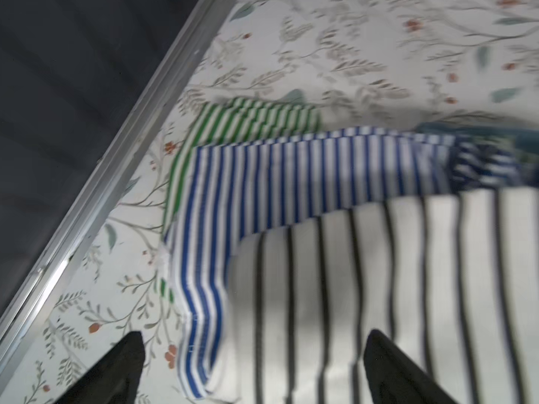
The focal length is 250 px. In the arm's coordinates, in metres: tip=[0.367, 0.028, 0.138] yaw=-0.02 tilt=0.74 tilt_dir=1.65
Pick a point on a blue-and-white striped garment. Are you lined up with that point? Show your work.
Blue-and-white striped garment: at (282, 180)
Spot straight below the gripper: (260, 321)
Gap right in the picture ~ 0.015 m
Gap up in the picture ~ 0.083 m
Picture right, in the arm's axes = (cos(yaw), sin(yaw)) = (cos(-0.02), sin(-0.02)) = (1.000, -0.020)
Picture up, in the arm's axes = (-sin(yaw), cos(yaw)) = (0.020, 1.000)
Move = gap right * picture right + gap up * picture up = 0.015 * (1.000, -0.020) + 0.083 * (0.020, 1.000) = (0.017, 0.083) m
Target = tip + move = (0.367, 0.028) + (0.017, 0.083) = (0.384, 0.111) m
Distance to move = sqrt(0.017**2 + 0.083**2) = 0.085 m
Lined up (within 0.02 m)? 0.085 >= 0.02, so no
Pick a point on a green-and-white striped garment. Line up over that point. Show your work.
Green-and-white striped garment: at (244, 121)
Spot straight below the gripper: (260, 321)
Gap right in the picture ~ -0.016 m
Gap up in the picture ~ 0.147 m
Picture right, in the arm's axes = (cos(yaw), sin(yaw)) = (cos(-0.02), sin(-0.02)) = (1.000, -0.020)
Picture up, in the arm's axes = (-sin(yaw), cos(yaw)) = (0.020, 1.000)
Move = gap right * picture right + gap up * picture up = -0.016 * (1.000, -0.020) + 0.147 * (0.020, 1.000) = (-0.013, 0.147) m
Target = tip + move = (0.367, 0.028) + (-0.013, 0.147) = (0.354, 0.175) m
Distance to move = sqrt((-0.013)**2 + 0.147**2) = 0.148 m
Lined up already (within 0.02 m)? 0.148 >= 0.02, so no
